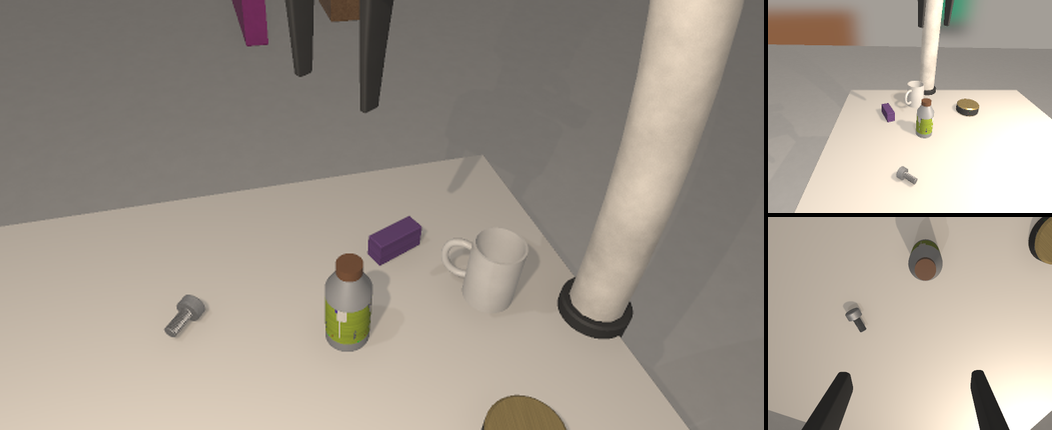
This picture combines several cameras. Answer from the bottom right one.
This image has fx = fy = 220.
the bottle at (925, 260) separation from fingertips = 21.0 cm
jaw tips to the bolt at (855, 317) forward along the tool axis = 30.3 cm
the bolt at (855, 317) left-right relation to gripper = left
